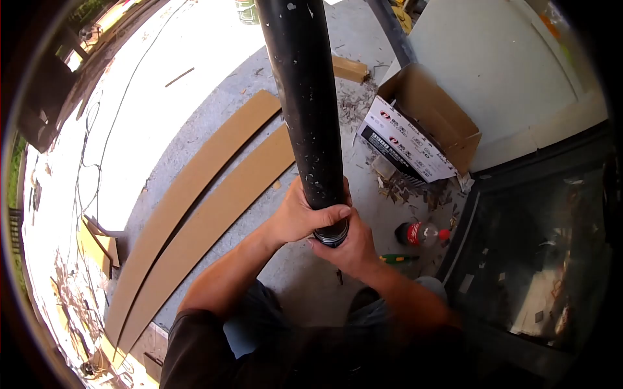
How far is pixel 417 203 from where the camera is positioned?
809 mm

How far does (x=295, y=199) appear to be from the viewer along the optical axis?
270mm

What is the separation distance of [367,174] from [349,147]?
5.30 inches

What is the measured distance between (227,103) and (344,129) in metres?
0.560

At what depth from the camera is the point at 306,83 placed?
0.452 feet

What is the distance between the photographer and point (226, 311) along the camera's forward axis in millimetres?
277

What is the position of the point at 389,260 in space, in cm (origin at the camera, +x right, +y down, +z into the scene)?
(31.5, 26.3, 76.1)

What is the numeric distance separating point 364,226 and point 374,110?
439 mm

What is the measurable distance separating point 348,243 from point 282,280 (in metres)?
0.509

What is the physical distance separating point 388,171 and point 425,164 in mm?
202

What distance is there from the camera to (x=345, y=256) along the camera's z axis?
319 mm

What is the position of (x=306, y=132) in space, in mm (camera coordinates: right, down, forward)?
(-7, -57, 175)

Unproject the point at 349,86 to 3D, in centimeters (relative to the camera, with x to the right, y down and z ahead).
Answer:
(17.4, -53.9, 86.7)

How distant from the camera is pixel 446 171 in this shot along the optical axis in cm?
54.0

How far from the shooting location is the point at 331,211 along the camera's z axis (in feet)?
0.824

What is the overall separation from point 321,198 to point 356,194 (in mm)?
576

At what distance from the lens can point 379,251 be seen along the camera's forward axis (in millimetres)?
775

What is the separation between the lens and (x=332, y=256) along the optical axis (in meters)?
0.319
